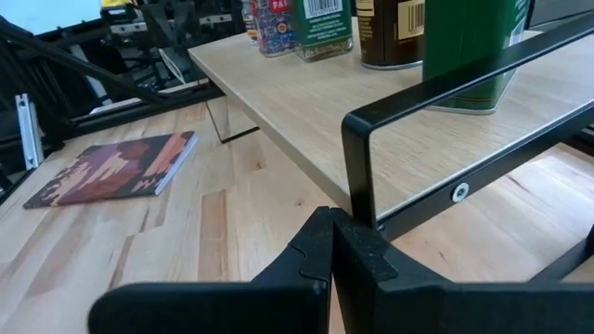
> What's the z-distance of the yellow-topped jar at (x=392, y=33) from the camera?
Approximately 17.3 cm.
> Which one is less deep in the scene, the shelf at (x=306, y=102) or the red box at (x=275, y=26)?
Pretty sure it's the shelf.
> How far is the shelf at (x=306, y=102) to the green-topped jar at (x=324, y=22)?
Around 7.7 cm.
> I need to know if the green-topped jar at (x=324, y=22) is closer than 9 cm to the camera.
no
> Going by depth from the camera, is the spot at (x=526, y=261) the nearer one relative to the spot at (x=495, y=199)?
yes
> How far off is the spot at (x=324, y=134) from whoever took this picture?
About 13.5 cm from the camera.
